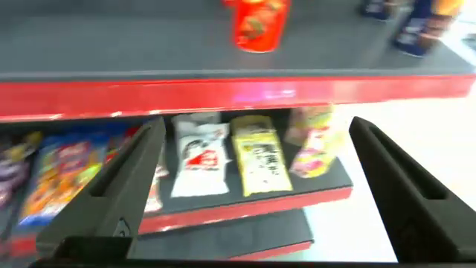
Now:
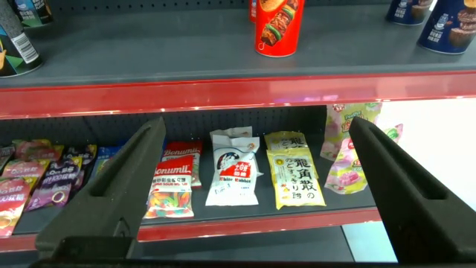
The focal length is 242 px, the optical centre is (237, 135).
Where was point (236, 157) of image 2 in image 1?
[203, 145]
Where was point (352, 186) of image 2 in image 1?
[316, 170]
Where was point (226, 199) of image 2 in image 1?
[194, 189]
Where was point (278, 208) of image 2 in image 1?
[246, 195]
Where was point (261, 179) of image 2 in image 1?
[228, 167]
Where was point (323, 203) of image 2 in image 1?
[290, 188]
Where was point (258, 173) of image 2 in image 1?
[226, 161]
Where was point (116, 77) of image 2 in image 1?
[70, 74]
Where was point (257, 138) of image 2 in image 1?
[225, 125]
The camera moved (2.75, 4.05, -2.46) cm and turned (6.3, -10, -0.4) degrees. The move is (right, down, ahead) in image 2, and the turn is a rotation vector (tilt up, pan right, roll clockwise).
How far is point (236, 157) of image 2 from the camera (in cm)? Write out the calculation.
In image 1: (203, 145)
Lens distortion: small
With the camera's turn undone = (203, 145) rotated by (-6.3, 10, 0.4) degrees = (245, 172)
Parallax in y = 172 - 157 = 15 px
Pixels from centre = 172 - 135 = 37 px
Depth = (focal length · move down - pixels from centre · move ahead) / parallax = (242 · 4.05 - 37 · (-2.46)) / 15 = (980.1 - (-91.02)) / 15 = 1071.12 / 15 = 71.4 cm
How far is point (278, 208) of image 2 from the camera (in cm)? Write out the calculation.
In image 1: (246, 195)
Lens distortion: small
With the camera's turn undone = (246, 195) rotated by (-6.3, 10, 0.4) degrees = (290, 226)
Parallax in y = 226 - 208 = 18 px
Pixels from centre = 226 - 135 = 91 px
Depth = (focal length · move down - pixels from centre · move ahead) / parallax = (242 · 4.05 - 91 · (-2.46)) / 18 = (980.1 - (-223.86)) / 18 = 1203.96 / 18 = 66.9 cm
